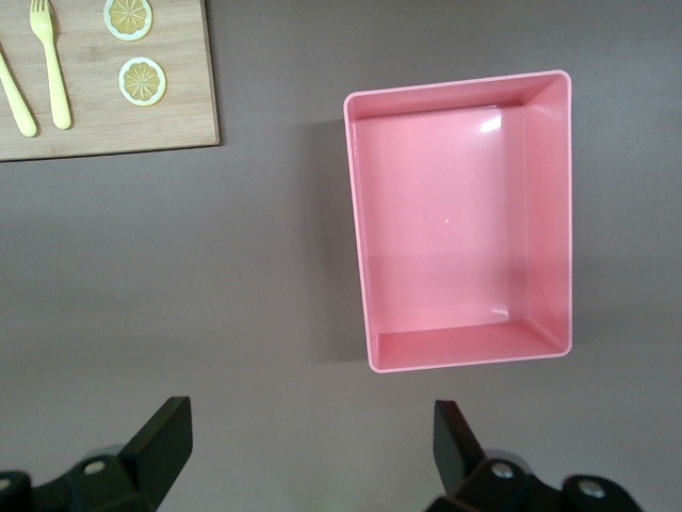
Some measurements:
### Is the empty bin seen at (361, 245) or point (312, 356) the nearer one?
The empty bin seen at (361, 245).

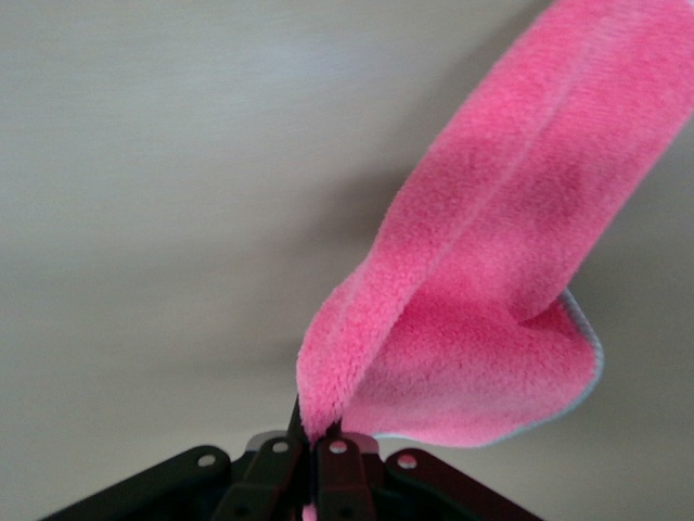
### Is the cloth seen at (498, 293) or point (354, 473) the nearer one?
Point (354, 473).

